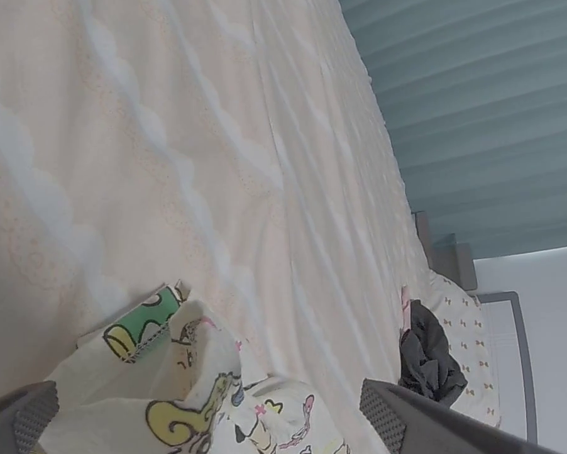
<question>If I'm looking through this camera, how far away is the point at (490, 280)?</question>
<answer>~1741 millimetres.</answer>
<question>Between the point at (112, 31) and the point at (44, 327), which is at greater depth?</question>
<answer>The point at (112, 31).</answer>
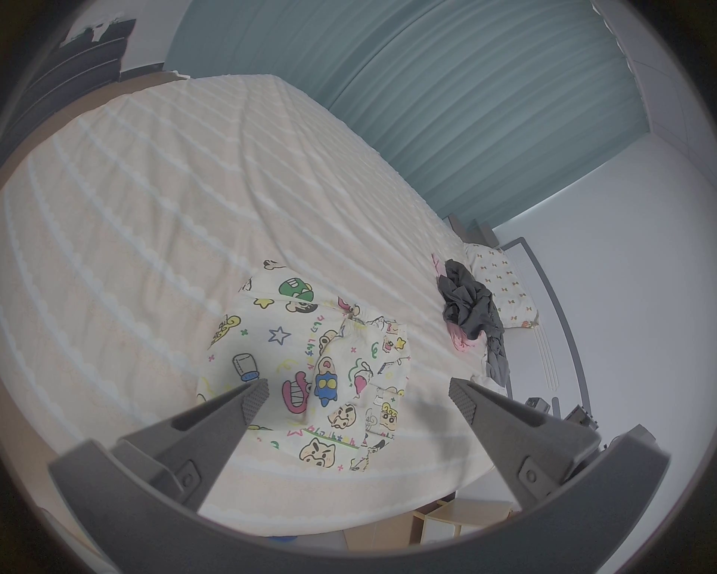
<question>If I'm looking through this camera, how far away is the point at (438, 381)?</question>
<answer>~459 millimetres.</answer>
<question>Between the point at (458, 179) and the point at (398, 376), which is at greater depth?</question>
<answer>The point at (458, 179).</answer>
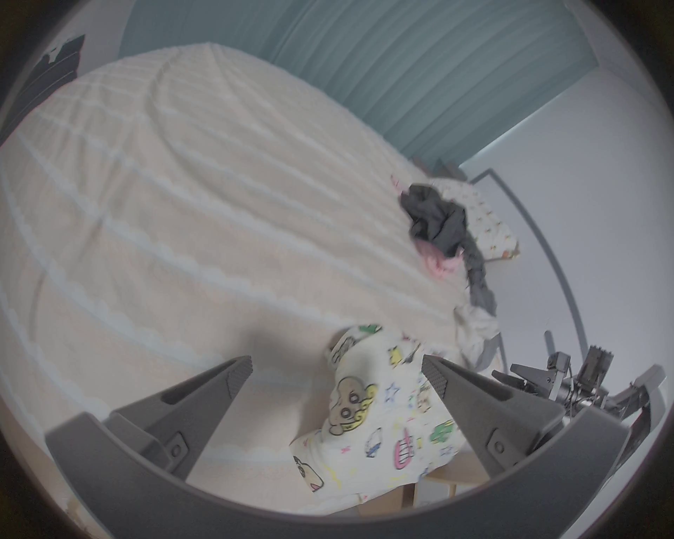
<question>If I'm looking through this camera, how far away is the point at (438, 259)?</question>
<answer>~454 millimetres.</answer>
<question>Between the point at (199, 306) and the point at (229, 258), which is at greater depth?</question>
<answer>The point at (229, 258).</answer>
